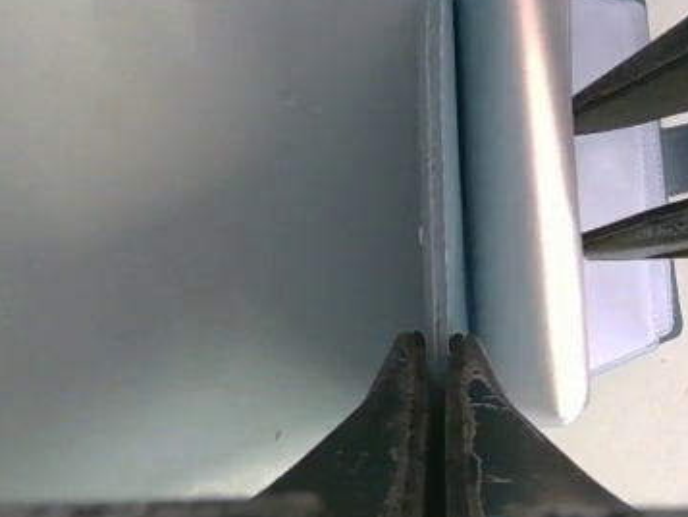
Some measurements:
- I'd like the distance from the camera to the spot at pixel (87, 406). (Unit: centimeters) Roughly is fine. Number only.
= 13
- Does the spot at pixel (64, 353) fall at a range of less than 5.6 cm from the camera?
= No.
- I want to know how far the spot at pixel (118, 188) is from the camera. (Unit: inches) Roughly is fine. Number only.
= 5
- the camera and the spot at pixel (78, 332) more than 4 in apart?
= Yes.
